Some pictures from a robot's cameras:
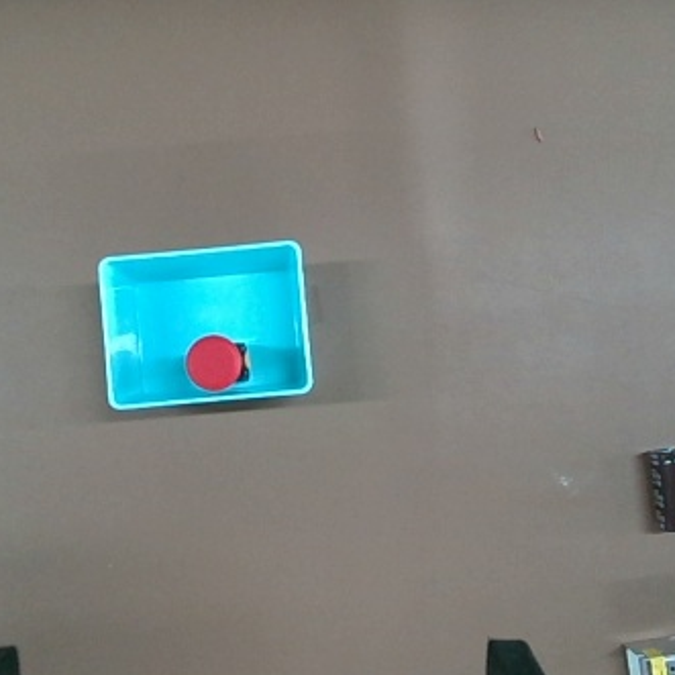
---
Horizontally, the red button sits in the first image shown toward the left.
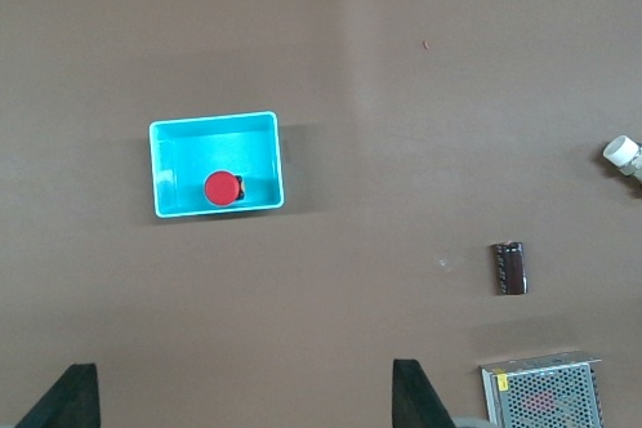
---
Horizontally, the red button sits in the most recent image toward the left.
